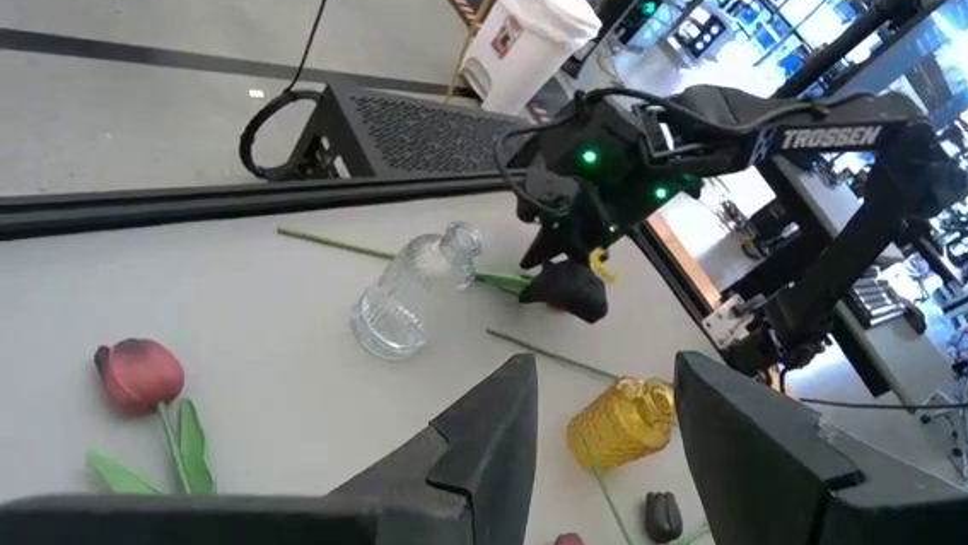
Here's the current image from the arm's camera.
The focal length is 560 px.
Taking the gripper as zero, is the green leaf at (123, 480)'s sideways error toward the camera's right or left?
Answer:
left
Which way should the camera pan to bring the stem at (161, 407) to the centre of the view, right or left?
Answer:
left
